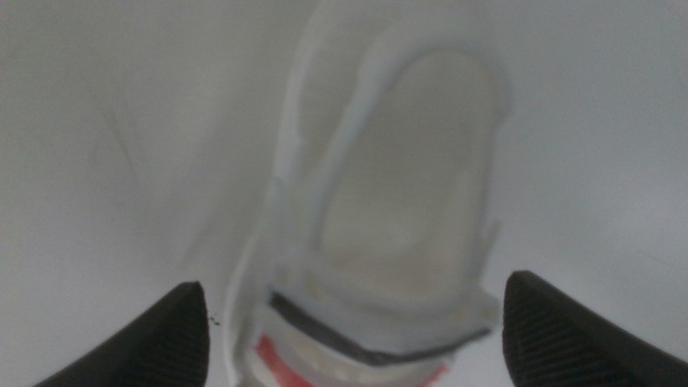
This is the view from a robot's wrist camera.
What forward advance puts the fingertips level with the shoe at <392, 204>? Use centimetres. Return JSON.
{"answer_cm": 2.9}

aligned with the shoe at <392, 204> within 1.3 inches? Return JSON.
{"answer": true}

